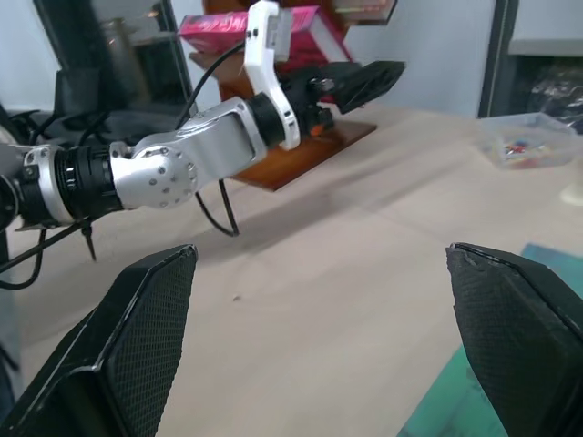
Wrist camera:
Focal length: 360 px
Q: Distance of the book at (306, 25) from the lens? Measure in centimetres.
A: 37.7 centimetres
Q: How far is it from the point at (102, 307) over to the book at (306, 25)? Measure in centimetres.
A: 38.8 centimetres
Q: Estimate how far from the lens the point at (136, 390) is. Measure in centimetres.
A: 6.3 centimetres
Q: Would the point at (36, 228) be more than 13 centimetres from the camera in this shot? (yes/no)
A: Yes
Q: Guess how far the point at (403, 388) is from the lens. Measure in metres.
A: 0.248 metres
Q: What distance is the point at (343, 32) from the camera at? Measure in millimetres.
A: 553 millimetres
